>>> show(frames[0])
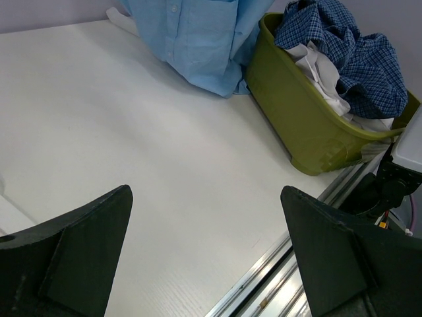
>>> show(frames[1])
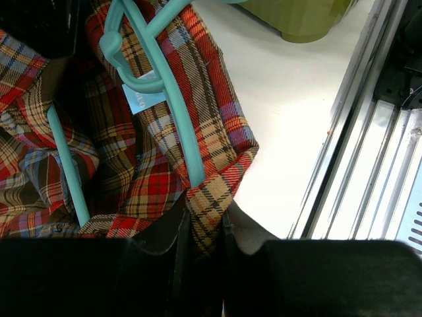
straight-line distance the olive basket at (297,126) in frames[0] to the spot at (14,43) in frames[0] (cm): 63
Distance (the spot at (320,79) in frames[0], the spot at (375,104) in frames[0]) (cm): 10
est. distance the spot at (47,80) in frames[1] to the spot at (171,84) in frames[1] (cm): 12
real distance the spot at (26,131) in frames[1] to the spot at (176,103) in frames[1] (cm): 17
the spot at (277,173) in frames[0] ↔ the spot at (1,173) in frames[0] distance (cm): 48
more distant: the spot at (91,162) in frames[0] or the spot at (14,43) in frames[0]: spot at (14,43) in frames[0]
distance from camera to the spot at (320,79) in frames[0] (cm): 46
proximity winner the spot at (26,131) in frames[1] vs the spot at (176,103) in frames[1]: spot at (176,103) in frames[1]
